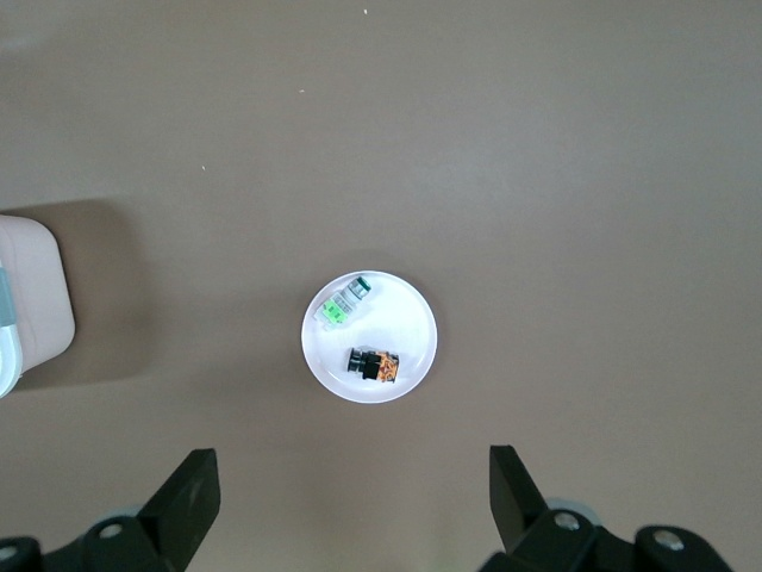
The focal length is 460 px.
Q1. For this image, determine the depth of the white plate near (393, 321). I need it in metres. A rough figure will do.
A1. about 0.64 m

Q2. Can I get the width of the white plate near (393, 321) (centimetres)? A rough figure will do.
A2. about 18 cm

